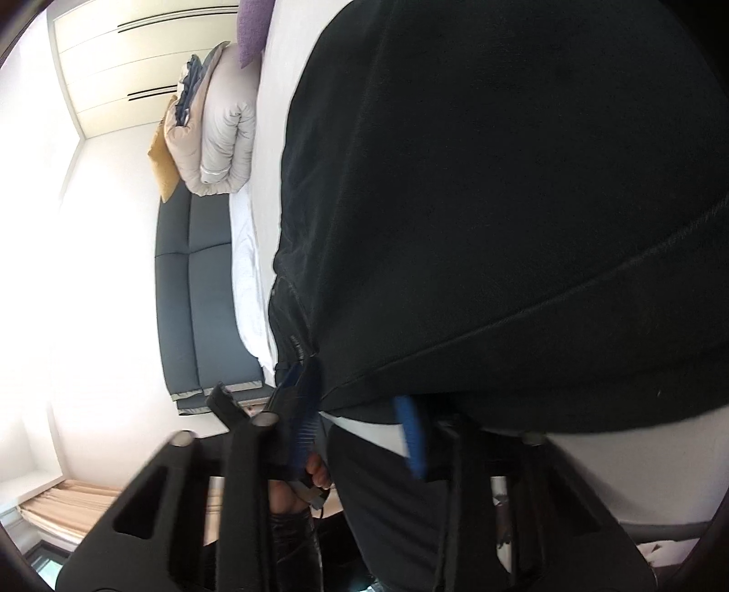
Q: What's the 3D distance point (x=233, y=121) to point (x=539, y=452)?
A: 1122 mm
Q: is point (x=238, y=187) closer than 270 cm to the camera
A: yes
